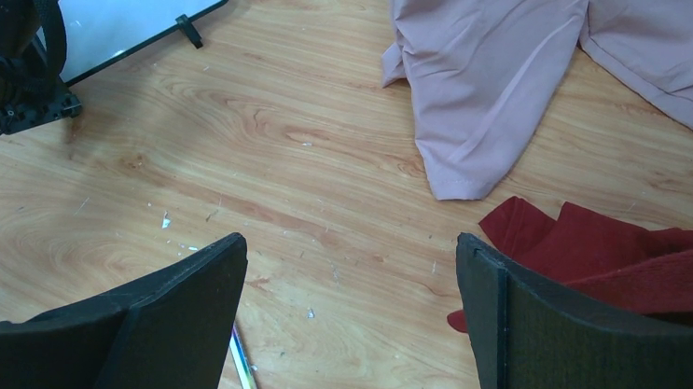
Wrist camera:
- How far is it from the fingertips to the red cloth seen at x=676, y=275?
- approx. 9.7 cm
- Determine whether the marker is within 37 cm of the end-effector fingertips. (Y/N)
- Y
